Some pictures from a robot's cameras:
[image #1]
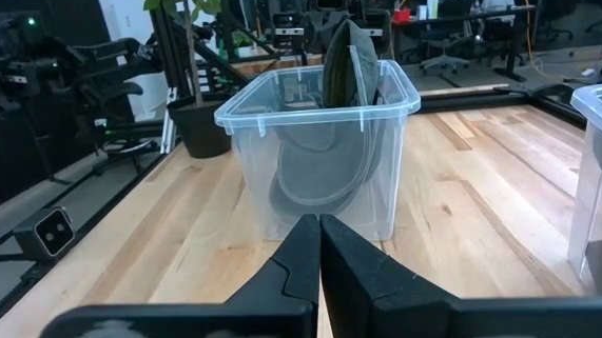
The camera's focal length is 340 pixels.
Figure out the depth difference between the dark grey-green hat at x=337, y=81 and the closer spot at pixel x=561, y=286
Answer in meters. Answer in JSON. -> {"answer_m": 0.10}
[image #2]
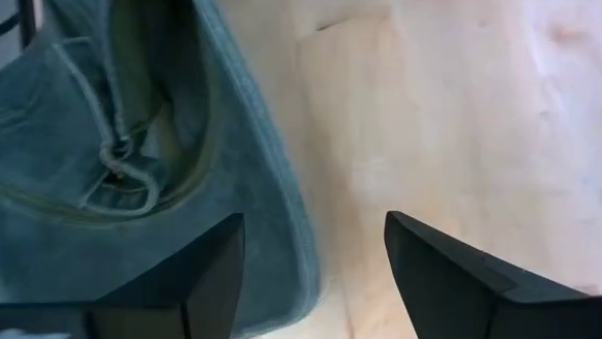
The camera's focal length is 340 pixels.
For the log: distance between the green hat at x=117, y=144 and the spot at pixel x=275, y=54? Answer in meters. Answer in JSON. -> {"answer_m": 0.10}
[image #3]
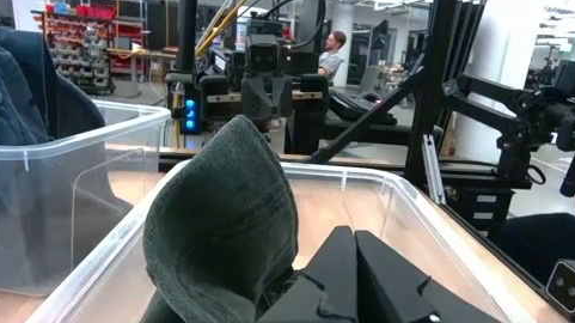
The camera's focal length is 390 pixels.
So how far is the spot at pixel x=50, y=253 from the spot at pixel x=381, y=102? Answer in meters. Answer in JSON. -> {"answer_m": 0.68}
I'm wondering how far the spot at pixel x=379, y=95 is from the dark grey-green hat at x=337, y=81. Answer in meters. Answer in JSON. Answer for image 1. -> {"answer_m": 0.06}
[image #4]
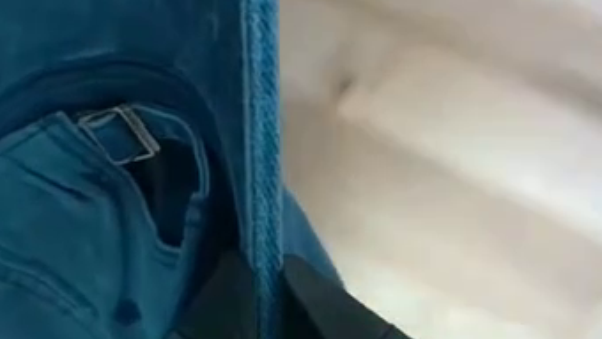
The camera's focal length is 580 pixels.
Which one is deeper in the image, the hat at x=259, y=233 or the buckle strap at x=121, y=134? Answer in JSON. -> {"answer": "buckle strap"}
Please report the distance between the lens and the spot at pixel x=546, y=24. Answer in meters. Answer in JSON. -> {"answer_m": 0.20}
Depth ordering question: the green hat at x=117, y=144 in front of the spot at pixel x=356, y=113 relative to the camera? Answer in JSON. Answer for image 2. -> {"answer": false}
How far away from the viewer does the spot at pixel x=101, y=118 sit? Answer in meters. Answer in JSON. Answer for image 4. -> {"answer_m": 0.19}
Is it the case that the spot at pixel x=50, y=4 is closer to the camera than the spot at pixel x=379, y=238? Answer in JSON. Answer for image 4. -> {"answer": true}
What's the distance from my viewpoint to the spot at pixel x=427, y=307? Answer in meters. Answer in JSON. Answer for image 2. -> {"answer_m": 0.08}
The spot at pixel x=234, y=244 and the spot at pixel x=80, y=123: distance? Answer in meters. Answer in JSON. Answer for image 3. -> {"answer_m": 0.40}
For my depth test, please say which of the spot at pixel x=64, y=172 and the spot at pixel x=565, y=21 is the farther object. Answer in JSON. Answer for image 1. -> {"answer": "spot at pixel x=565, y=21"}
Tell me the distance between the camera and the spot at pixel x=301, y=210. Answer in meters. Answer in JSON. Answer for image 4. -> {"answer_m": 0.22}
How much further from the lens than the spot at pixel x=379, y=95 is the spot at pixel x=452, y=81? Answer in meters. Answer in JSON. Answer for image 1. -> {"answer_m": 4.09}
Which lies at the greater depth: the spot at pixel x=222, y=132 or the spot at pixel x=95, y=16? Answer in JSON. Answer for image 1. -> {"answer": "spot at pixel x=95, y=16"}
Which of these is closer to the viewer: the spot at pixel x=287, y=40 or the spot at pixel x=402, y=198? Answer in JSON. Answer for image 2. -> {"answer": "spot at pixel x=402, y=198"}
